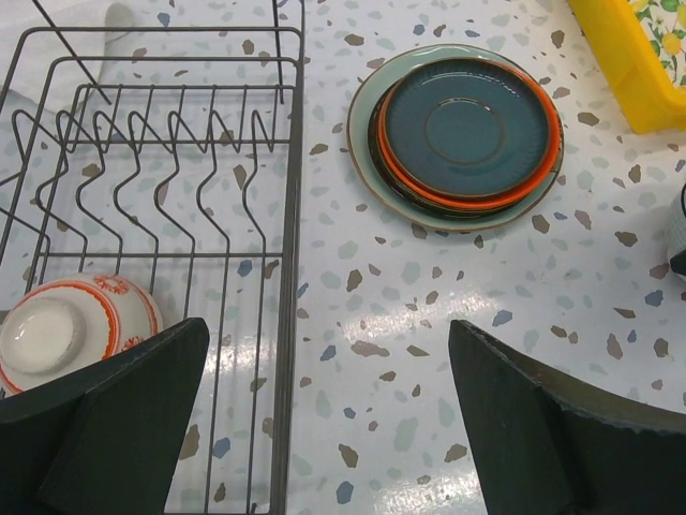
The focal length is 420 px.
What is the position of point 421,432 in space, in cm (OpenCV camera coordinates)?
(5.6, 13.3, 32.3)

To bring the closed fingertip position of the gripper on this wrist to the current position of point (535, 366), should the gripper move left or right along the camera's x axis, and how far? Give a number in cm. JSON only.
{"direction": "right", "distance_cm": 5.3}

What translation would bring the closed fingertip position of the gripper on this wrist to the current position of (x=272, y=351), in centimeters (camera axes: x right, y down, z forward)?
(-5.5, 5.0, 19.4)

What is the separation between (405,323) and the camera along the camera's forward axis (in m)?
0.349

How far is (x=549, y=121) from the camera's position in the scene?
34.7 cm

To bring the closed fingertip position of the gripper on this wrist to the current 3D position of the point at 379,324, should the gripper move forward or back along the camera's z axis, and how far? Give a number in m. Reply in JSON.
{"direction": "forward", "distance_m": 0.201}

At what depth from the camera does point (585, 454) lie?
66 mm

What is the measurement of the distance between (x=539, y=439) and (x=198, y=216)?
0.354 m

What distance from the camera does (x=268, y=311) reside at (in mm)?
352

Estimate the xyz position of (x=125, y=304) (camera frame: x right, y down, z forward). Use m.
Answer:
(-0.161, 0.031, 0.298)

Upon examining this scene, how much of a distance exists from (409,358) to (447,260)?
92 millimetres

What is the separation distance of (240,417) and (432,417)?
5.93 inches

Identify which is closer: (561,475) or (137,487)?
(561,475)

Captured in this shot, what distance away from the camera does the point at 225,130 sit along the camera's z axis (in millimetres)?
397

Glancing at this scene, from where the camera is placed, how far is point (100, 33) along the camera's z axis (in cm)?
42.8

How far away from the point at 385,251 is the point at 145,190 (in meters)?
0.231

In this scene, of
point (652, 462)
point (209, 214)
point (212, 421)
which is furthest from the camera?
point (209, 214)

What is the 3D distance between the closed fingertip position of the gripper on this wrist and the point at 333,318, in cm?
20.4

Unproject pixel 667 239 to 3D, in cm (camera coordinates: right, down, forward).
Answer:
(28.6, -1.9, 37.2)

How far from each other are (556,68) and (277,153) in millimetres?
303

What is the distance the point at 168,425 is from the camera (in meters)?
0.116

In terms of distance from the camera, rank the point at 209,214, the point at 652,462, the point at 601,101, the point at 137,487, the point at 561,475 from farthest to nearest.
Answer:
the point at 601,101 → the point at 209,214 → the point at 137,487 → the point at 561,475 → the point at 652,462

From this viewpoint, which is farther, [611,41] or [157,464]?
[611,41]

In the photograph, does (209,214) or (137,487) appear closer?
(137,487)

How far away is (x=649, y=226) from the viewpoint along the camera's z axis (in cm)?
37.6

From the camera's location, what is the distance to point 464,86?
0.369 m
